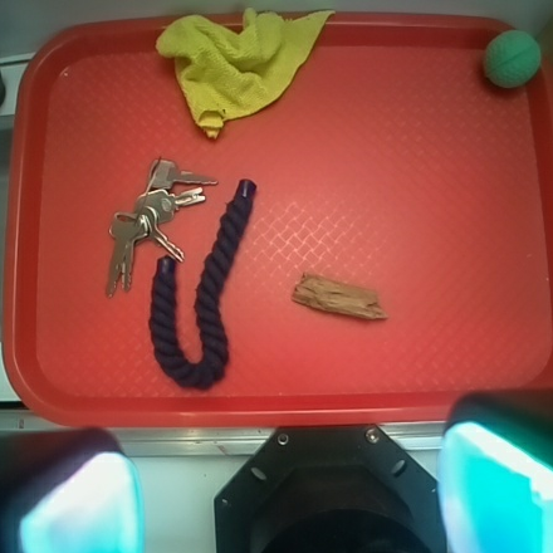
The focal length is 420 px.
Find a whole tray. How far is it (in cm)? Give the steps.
Position in the image: (416, 189)
Edge pixels: (288, 88), (297, 425)
Span in pixels = √((297 − 288)² + (425 − 88)²) = 337 px
True span ≈ 23.8 cm
Distance = focal length × true span ÷ span in pixels = 420 × 23.8 ÷ 337 = 29.7 cm
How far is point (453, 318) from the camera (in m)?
0.284
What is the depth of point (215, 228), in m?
0.288
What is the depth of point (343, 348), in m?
0.282
